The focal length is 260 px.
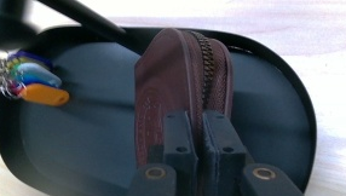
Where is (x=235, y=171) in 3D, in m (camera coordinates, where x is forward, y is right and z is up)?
(0.078, 0.019, -0.022)

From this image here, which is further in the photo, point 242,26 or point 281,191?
point 242,26

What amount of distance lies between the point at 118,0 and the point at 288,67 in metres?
0.176

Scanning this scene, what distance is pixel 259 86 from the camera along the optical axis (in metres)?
0.193

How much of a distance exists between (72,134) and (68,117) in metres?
0.018

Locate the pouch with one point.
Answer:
[180, 80]

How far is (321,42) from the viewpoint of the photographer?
18.5 centimetres

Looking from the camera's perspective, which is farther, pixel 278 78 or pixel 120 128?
pixel 120 128

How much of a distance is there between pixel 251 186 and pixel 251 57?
0.484ft

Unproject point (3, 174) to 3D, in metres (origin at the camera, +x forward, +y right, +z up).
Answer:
(0.291, -0.195, -0.088)

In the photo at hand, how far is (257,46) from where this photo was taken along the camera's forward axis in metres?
0.180

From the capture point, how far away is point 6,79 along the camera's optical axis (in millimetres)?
226

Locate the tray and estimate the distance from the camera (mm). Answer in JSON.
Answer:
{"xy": [96, 139], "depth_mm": 246}

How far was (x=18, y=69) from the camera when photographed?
0.233 m

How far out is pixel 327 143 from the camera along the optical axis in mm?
172

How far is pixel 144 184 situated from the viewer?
0.216 ft

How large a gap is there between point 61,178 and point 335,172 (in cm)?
23.6

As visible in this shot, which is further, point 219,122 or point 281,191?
point 219,122

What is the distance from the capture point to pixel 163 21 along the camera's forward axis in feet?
0.788
